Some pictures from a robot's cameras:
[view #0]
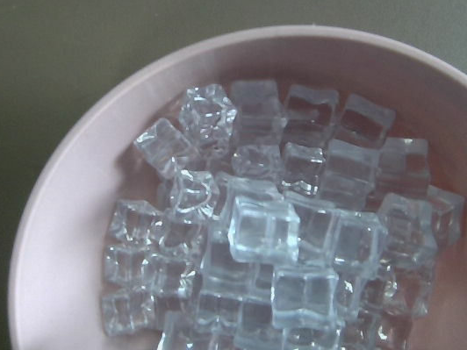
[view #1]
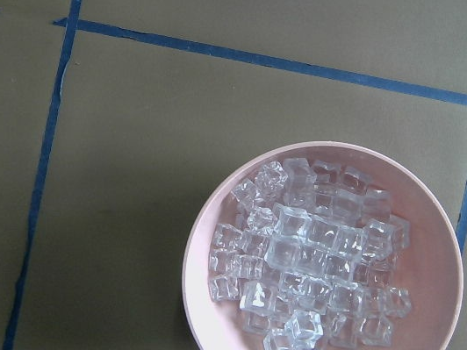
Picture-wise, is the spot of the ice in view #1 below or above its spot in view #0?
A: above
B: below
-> B: below
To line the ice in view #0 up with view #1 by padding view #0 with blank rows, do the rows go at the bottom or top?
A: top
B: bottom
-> A: top
